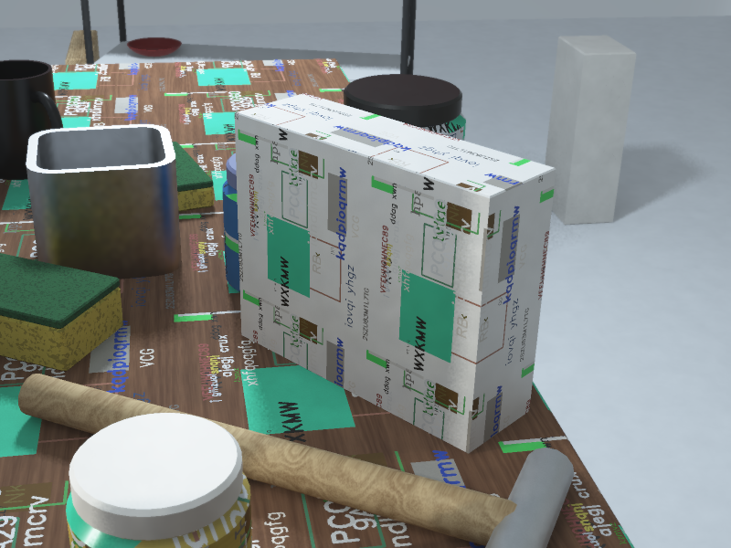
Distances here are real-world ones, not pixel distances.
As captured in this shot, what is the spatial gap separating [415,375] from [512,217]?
11.6 centimetres

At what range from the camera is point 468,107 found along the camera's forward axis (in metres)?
3.970

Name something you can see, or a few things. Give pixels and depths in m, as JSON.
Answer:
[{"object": "bin", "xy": [106, 201], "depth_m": 0.755}, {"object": "jar", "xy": [159, 486], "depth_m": 0.403}]

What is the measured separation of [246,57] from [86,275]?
170.2cm

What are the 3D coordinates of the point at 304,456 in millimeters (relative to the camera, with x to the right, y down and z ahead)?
(-32, 96, 549)

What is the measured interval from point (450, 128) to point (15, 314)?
306 millimetres

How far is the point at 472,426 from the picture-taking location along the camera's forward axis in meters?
0.589

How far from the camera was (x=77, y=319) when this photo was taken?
0.665 meters

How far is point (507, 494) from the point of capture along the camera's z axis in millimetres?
564

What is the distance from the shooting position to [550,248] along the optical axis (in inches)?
111.24

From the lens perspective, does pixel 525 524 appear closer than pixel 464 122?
Yes

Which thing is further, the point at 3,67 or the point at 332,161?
the point at 3,67

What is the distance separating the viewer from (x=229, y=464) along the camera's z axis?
41.6cm

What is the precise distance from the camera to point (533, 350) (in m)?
0.615

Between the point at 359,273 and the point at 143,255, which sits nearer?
the point at 359,273

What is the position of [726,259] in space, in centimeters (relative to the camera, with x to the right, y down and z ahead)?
(96.6, -3.8, 279.0)

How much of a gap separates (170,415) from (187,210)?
0.480 m

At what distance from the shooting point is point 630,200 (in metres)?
3.156
